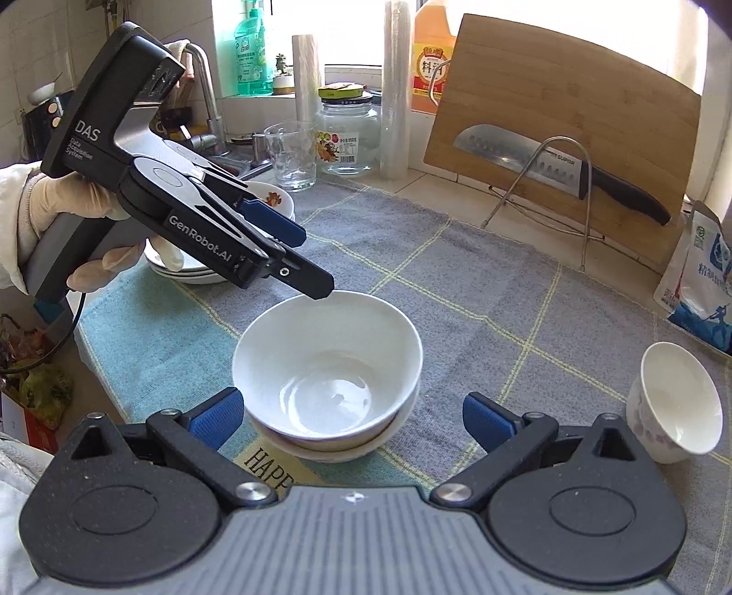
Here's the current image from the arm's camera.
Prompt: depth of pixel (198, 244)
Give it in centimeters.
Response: Pixel (198, 244) sits about 13.8 cm away.

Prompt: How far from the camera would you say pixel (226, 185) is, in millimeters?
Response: It's about 213 mm away.

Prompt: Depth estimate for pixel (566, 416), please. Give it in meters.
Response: I'd estimate 0.229 m.

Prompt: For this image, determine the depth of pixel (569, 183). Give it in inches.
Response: It's roughly 13.0 in from the lens.

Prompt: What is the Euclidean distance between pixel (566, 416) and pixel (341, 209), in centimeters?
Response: Around 36.2 cm.

